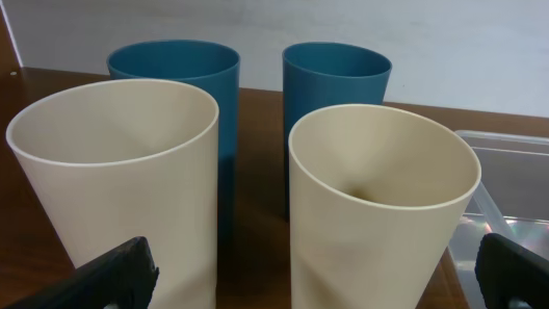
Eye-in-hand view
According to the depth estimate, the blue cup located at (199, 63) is 11.3 inches from the camera.
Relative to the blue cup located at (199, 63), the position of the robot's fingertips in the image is lower.
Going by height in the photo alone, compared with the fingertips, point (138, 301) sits lower.
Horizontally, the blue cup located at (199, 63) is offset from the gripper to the left.
